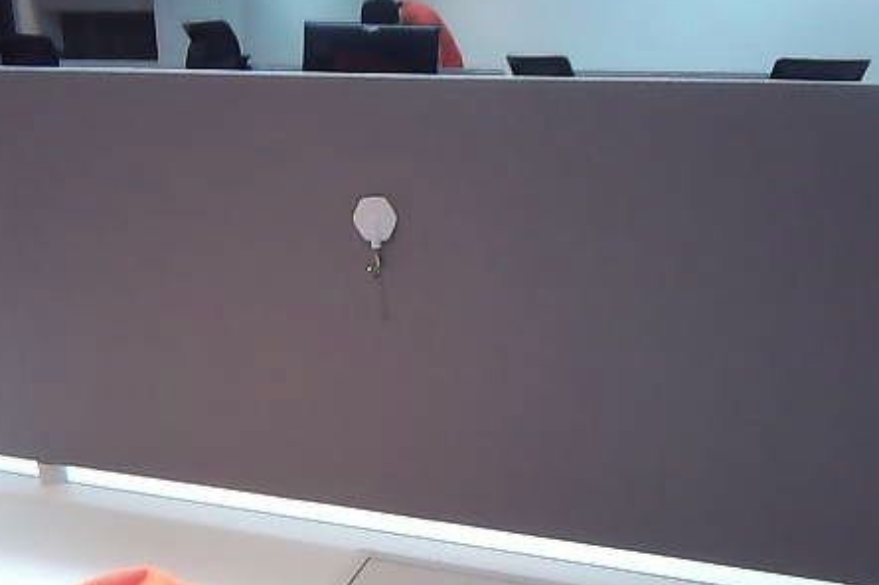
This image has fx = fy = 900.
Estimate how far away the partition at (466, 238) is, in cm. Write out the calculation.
Real span ≈ 31.9 cm
Opposite edges: (461, 522), (470, 80)
Span in pixels = √((470 - 461)² + (522 - 80)²) = 442 px
Distance = focal length × real span / span in pixels = 900 × 31.9 / 442 = 65.0 cm
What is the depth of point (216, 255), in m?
0.669
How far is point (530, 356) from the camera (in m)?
0.630
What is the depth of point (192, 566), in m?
0.678
